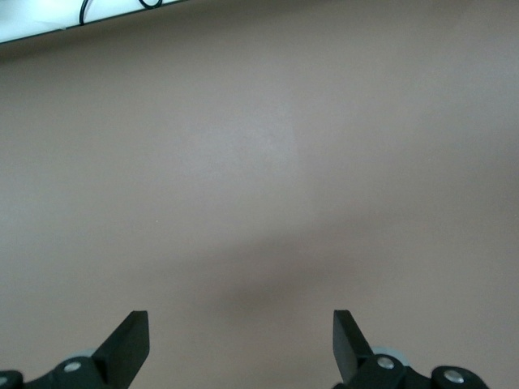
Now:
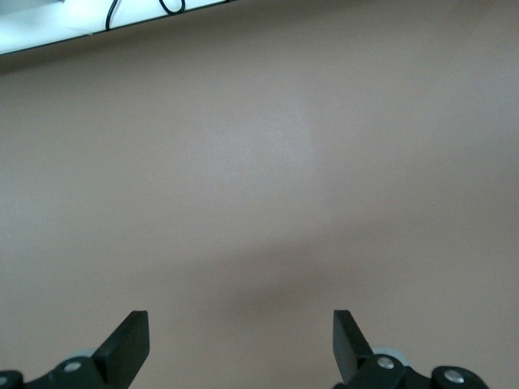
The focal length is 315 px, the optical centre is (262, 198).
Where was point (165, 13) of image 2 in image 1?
[142, 7]
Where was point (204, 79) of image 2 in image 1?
[184, 75]
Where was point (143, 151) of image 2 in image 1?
[123, 150]
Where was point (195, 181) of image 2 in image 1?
[177, 180]
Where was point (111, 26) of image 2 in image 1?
[85, 20]
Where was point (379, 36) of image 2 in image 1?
[362, 30]
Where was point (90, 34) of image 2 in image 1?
[63, 29]
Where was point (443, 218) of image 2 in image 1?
[428, 213]
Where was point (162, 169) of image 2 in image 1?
[143, 168]
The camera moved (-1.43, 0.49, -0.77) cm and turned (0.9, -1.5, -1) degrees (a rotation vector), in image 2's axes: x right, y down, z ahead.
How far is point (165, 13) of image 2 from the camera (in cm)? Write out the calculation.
Match in image 1: (142, 7)
Lens distortion: small
Corrected for the turn = (142, 7) rotated by (-0.9, 1.5, 1) degrees = (156, 13)
Disparity in x = 156 − 165 = -9 px, too small to triangulate
Depth by eye ≈ 55.4 cm
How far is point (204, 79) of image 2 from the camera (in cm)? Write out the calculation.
Match in image 1: (184, 75)
Lens distortion: small
Corrected for the turn = (184, 75) rotated by (-0.9, 1.5, 1) degrees = (195, 80)
Disparity in x = 195 − 204 = -9 px, too small to triangulate
Depth by eye ≈ 55.4 cm
